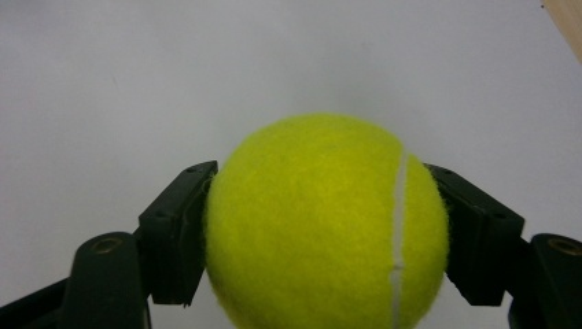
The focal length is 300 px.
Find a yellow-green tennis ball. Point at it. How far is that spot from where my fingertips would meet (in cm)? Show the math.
Where the fingertips would meet: pixel (314, 181), depth: about 11.2 cm
Yellow-green tennis ball: pixel (328, 244), depth: about 5.9 cm
Ahead = object depth - fingertip depth = 5.9 - 11.2 = -5.3 cm
Right of the fingertips: about -0.1 cm
Down from the fingertips: about 0.9 cm
Distance = sqrt(ahead^2 + right^2 + down^2) = sqrt((-5.3)^2 + (-0.1)^2 + 0.9^2) = 5.4 cm
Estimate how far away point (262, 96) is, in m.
0.187
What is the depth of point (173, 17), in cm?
18.9
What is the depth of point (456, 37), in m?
0.211
